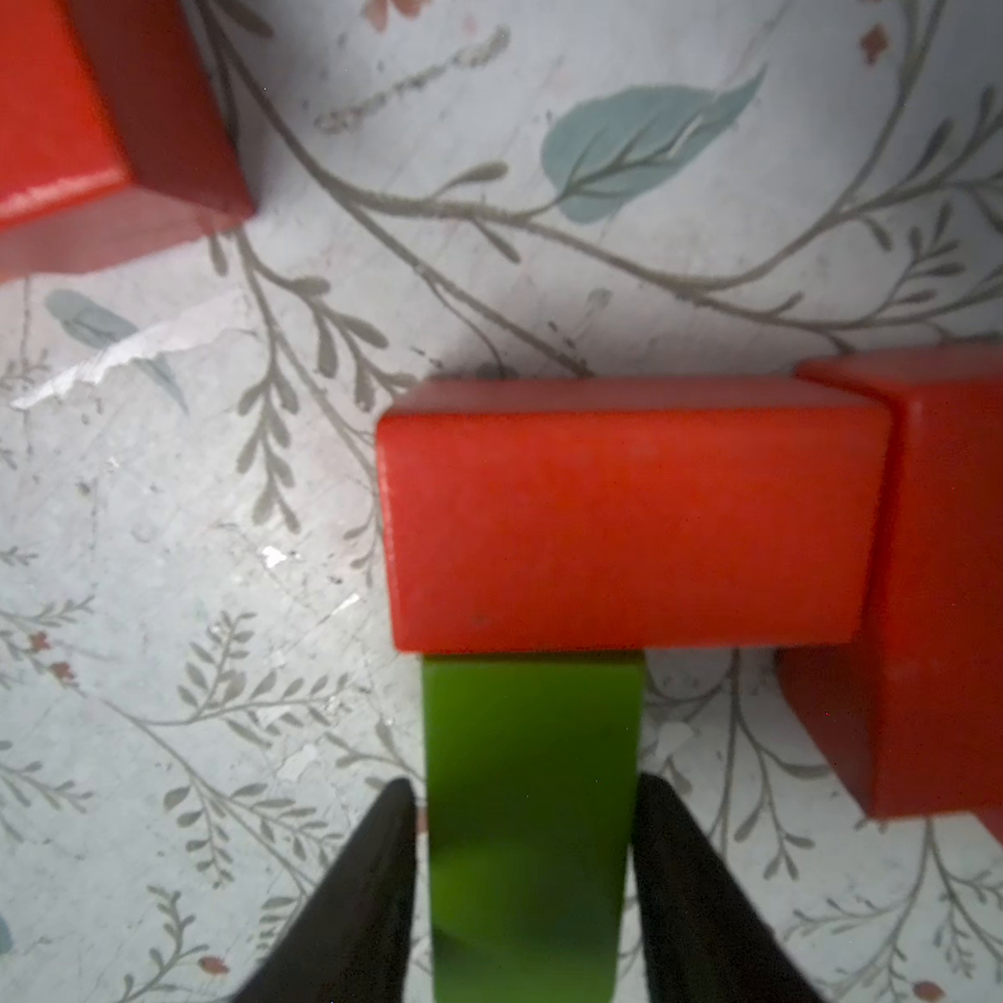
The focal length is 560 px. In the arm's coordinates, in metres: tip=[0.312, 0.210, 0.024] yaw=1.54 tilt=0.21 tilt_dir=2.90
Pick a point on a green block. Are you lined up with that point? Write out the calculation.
Green block: pixel (531, 725)
Where the gripper would land: (534, 812)
Gap right in the picture ≈ -0.001 m
Gap up in the picture ≈ 0.027 m
Picture right, in the arm's axes = (cos(yaw), sin(yaw)) = (cos(1.54), sin(1.54)) = (0.031, 1.000)
Picture up, in the arm's axes = (-sin(yaw), cos(yaw)) = (-1.000, 0.031)
Move = gap right × picture right + gap up × picture up = -0.001 × (0.031, 1.000) + 0.027 × (-1.000, 0.031) = (-0.027, 0.000) m
New position = tip + move = (0.312, 0.210) + (-0.027, 0.000) = (0.285, 0.210) m
Length of the move = √((-0.027)² + 0.000²) = 0.027 m
Lined up (within 0.02 m)? 0.027 ≥ 0.02, so no
